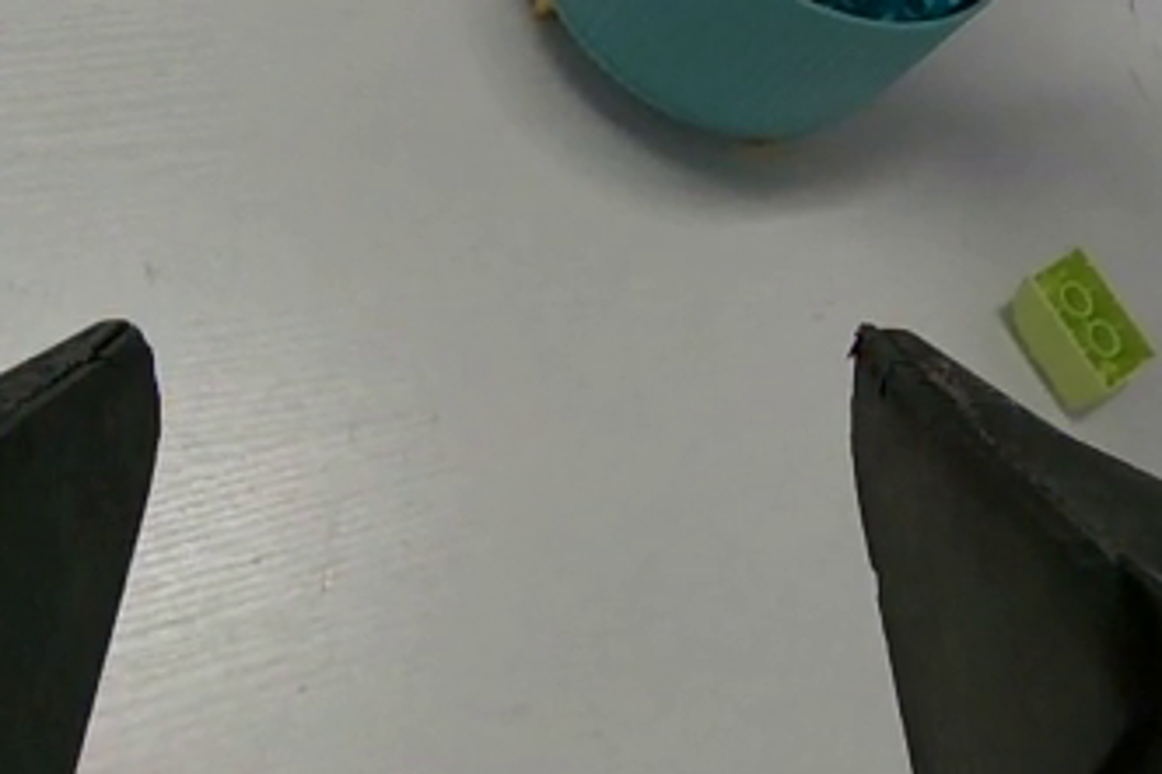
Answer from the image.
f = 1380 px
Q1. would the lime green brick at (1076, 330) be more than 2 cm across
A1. Yep

